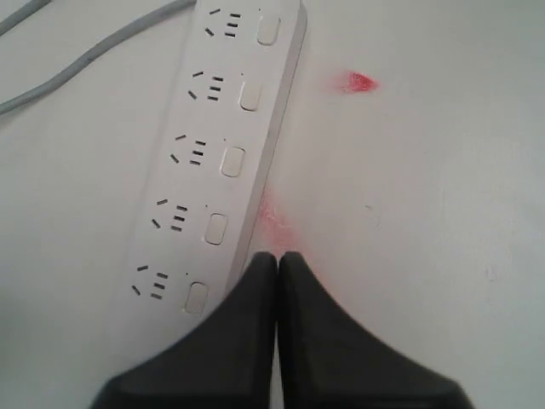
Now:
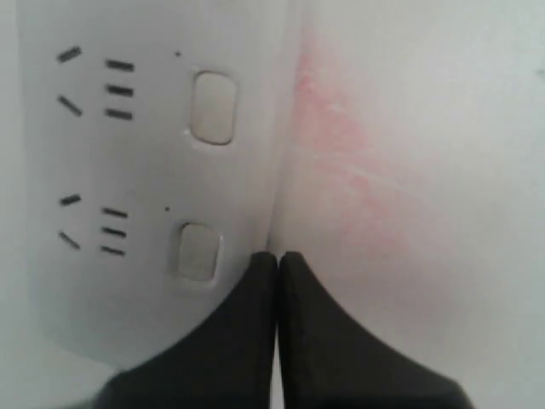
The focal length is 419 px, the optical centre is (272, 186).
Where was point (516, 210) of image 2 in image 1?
[363, 269]
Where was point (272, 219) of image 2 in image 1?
hidden
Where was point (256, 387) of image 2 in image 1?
on the gripper
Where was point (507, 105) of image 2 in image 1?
[348, 217]
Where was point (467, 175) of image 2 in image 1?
[337, 252]
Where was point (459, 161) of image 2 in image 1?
[332, 245]
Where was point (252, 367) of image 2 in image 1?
on the gripper
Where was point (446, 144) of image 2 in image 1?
[325, 237]
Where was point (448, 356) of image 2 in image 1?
hidden
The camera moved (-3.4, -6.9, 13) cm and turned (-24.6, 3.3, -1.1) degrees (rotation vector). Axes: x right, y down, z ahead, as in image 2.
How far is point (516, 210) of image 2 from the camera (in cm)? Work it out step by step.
In image 1: (363, 269)
Lens distortion: small
Without the rotation = (363, 269) rotated by (24.6, -3.3, 1.1) degrees = (338, 88)
Parallax in x = 338 - 516 = -178 px
Pixels from centre = 338 - 272 = 66 px
Depth = (focal length × move right - pixels from centre × move ahead) / parallax = (419 × (-3.4) - 66 × 13) / (-178) = (-1424.6 - 858) / (-178) = -2282.6 / (-178) = 12.8 cm
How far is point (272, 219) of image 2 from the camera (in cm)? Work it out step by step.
In image 1: hidden, so can't triangulate
Depth by eye ≈ 14.4 cm
